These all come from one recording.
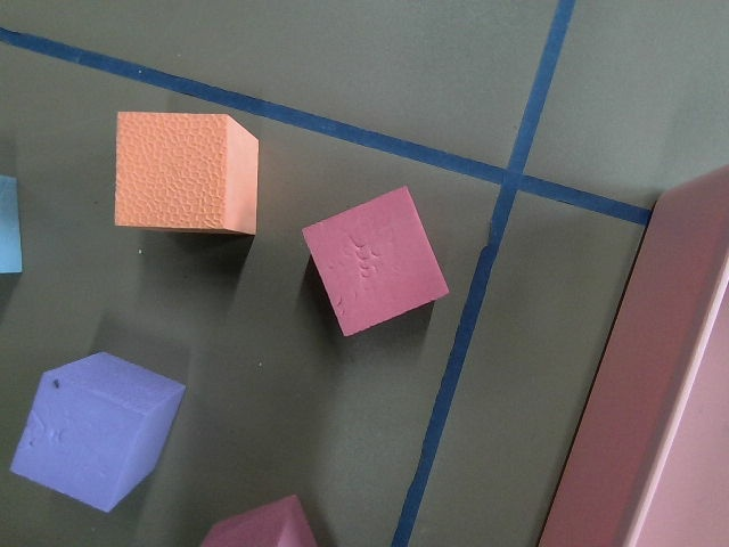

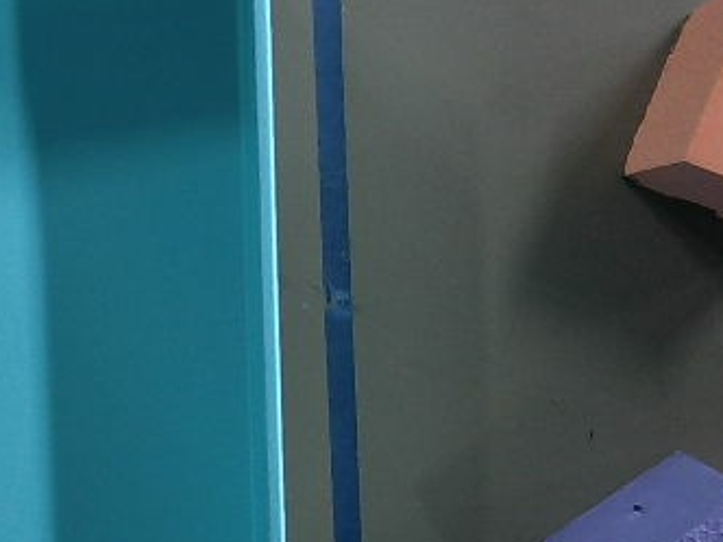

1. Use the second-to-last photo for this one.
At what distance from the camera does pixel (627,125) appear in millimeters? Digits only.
322
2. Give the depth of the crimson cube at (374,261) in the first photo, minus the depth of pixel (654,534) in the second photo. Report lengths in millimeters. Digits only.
-52
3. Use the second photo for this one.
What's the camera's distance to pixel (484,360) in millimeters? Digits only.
367
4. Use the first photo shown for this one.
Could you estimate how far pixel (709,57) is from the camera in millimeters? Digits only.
319
